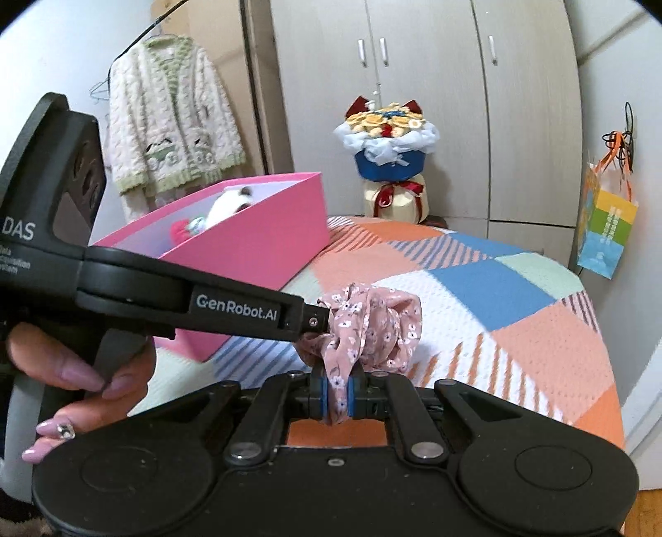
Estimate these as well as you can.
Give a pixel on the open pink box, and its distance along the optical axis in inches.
(257, 239), 12.5 inches
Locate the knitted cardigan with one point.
(169, 120)
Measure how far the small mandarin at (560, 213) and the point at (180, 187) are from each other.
Small mandarin not visible
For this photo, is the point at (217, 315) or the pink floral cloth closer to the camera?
The point at (217, 315)
